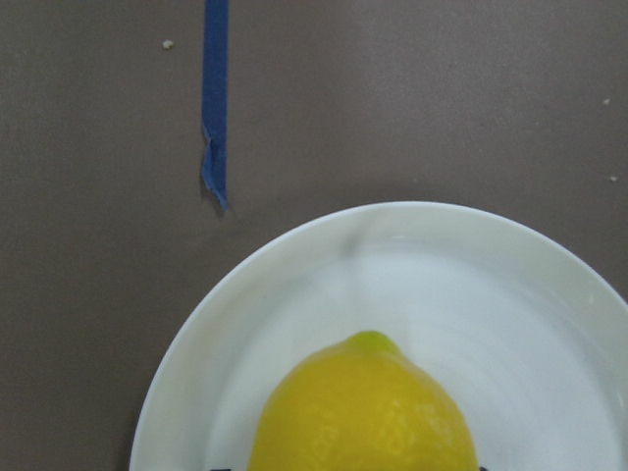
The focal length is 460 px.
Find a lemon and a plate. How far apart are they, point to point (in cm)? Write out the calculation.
Lemon: pixel (356, 407), depth: about 11.0 cm
Plate: pixel (506, 318), depth: about 16.7 cm
Gap in the image plane: about 6.2 cm
Depth gap = 16.7 - 11.0 = 5.7 cm
Straight-line distance = sqrt(gap in the image plane^2 + depth gap^2) = sqrt(6.2^2 + 5.7^2) = 8.4 cm
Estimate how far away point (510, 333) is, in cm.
16.7
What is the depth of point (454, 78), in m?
0.184
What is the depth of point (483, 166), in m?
0.180
